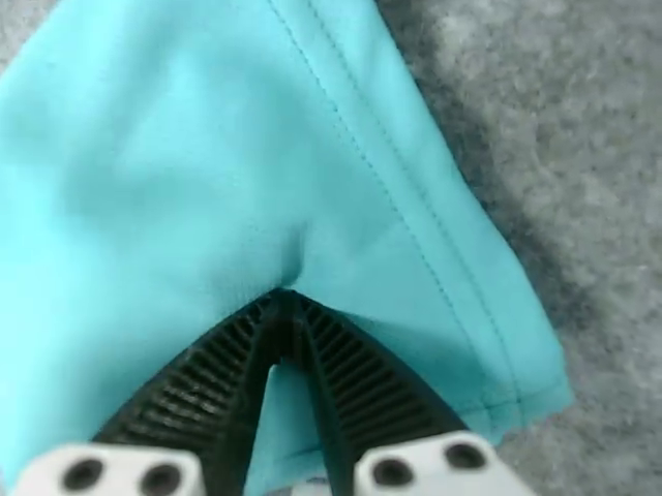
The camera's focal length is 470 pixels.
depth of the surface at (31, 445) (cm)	14
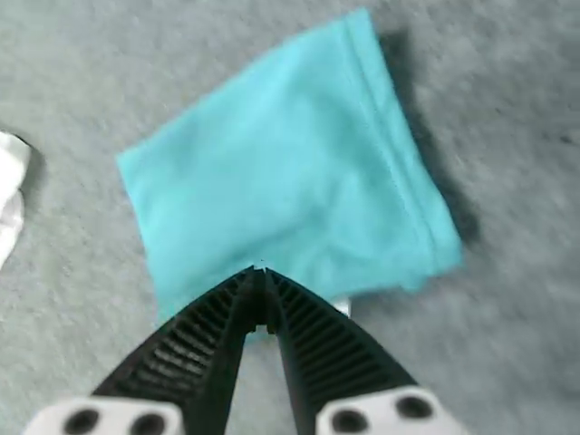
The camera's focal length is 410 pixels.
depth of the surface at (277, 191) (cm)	22
